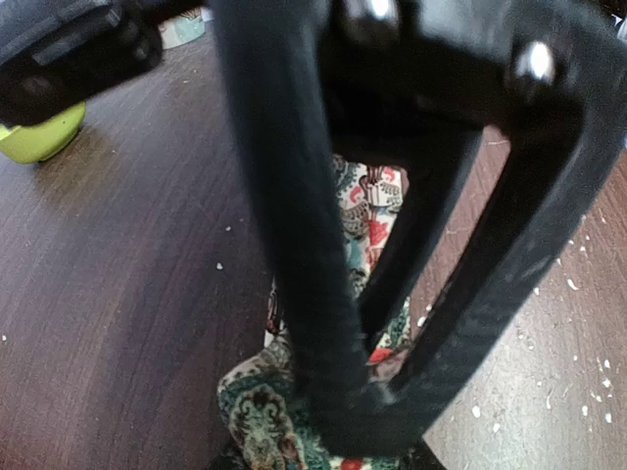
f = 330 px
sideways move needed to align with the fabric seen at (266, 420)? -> Left: 1.3 cm
